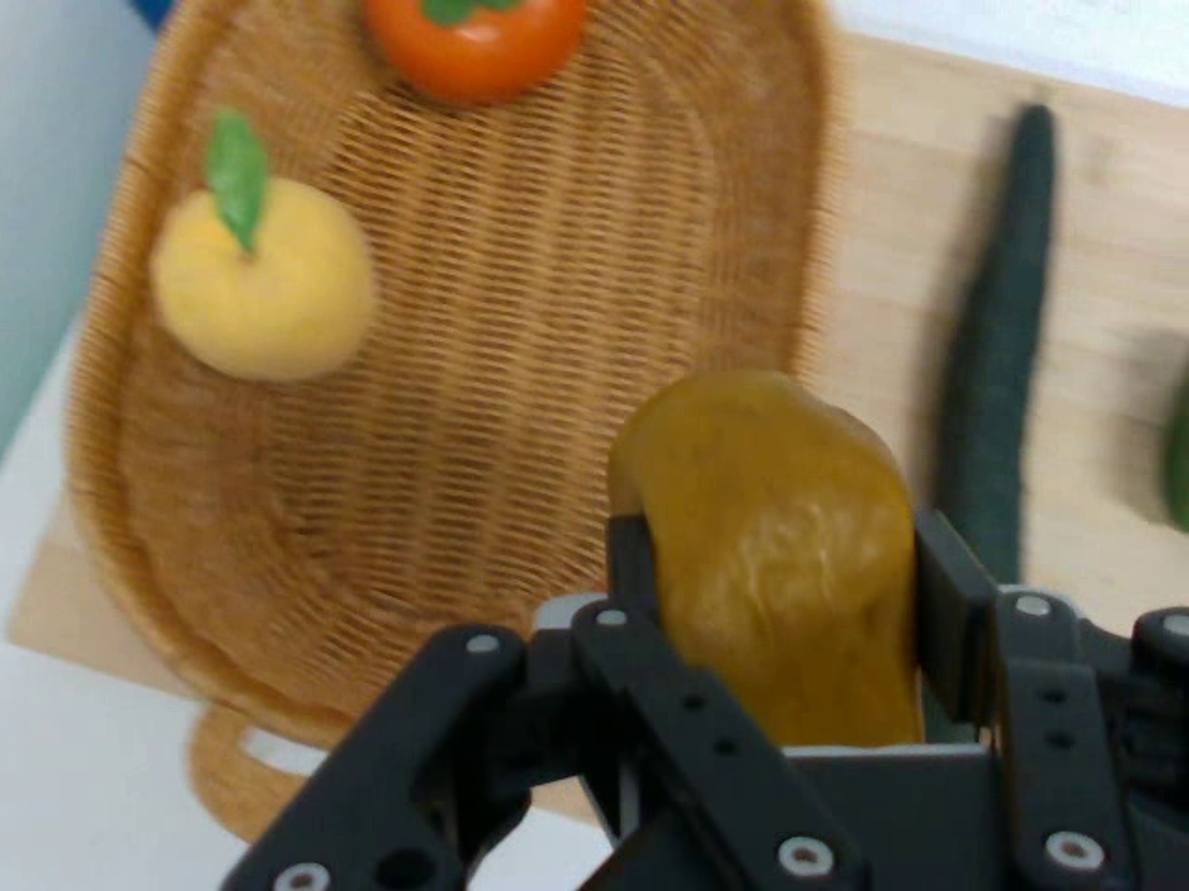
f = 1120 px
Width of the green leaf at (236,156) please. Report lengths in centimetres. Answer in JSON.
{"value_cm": 2.1}
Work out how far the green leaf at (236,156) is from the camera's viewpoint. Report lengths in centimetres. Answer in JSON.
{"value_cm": 41.2}
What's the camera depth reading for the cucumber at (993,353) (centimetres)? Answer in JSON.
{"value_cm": 44.1}
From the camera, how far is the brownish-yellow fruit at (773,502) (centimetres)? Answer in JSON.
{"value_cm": 17.1}
